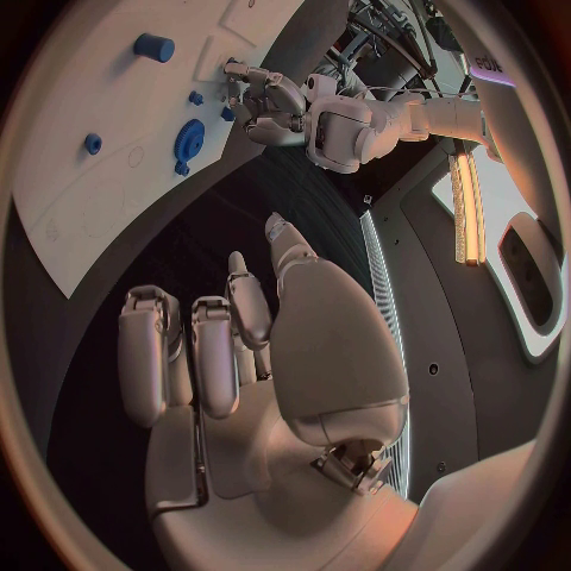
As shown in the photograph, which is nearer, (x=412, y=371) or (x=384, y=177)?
(x=412, y=371)

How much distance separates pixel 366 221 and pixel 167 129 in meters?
2.956

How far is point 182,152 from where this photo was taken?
19.3 cm

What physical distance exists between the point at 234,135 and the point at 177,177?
0.214 metres

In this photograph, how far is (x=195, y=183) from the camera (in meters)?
0.337

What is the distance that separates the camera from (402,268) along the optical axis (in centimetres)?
149.8

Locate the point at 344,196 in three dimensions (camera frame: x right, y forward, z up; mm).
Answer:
(1146, 2614, 1289)

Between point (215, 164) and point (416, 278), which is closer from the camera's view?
point (215, 164)

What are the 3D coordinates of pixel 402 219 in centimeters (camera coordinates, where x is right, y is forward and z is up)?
(165.6, 174.8, 72.1)

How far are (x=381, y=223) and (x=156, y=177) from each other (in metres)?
2.690

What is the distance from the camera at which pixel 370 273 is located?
190.4 cm

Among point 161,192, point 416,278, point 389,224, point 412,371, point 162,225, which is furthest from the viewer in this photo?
point 389,224

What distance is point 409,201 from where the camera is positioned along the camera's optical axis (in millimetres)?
1727

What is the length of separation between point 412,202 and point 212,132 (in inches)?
99.40

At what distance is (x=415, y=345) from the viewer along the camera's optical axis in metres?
1.057

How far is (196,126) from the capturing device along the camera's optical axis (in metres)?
0.182

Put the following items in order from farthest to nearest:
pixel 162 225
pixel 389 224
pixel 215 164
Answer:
pixel 389 224 → pixel 215 164 → pixel 162 225

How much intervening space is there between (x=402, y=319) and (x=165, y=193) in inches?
70.02

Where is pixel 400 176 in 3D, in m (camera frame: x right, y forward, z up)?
(2.035, 2.052, 1.491)

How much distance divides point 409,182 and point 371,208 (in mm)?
795

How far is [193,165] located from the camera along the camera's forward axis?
0.873 ft

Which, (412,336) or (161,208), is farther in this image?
(412,336)

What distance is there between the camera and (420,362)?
37.82 inches
